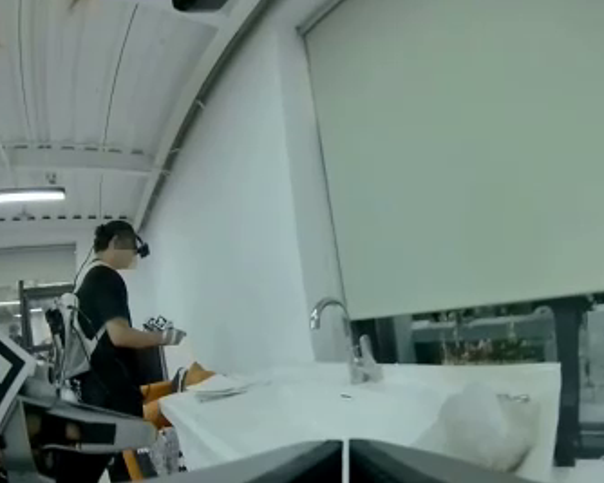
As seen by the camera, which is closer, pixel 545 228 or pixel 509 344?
pixel 545 228

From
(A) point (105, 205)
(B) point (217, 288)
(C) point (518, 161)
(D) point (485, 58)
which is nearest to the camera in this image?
(C) point (518, 161)

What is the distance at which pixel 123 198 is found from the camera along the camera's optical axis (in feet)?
11.701

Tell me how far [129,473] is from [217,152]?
180.1cm

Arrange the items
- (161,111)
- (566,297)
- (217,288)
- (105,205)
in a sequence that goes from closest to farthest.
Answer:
(566,297) → (217,288) → (161,111) → (105,205)

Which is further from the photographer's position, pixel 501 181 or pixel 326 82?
pixel 326 82

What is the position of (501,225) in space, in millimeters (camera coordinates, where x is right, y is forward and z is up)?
(545, 641, 67)

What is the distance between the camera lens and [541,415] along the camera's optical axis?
25.4 centimetres

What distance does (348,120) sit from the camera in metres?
1.137

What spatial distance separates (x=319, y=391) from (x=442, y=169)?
31.31 inches

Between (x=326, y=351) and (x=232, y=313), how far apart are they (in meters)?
0.701

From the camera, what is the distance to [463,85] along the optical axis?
0.751 meters

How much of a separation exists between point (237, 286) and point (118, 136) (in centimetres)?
221.1

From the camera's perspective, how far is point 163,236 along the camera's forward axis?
2.907 meters

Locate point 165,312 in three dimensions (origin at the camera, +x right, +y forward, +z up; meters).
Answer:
(-1.536, 2.874, -0.728)

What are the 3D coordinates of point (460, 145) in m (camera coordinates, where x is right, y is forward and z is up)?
(0.472, 0.755, 0.315)

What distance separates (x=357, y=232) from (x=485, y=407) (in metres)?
0.829

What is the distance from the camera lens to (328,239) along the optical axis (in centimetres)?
114.6

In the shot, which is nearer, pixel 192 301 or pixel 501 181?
pixel 501 181

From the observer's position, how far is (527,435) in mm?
208

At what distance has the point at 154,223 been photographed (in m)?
3.391

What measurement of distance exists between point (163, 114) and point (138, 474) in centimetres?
266.1

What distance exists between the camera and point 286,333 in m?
1.079
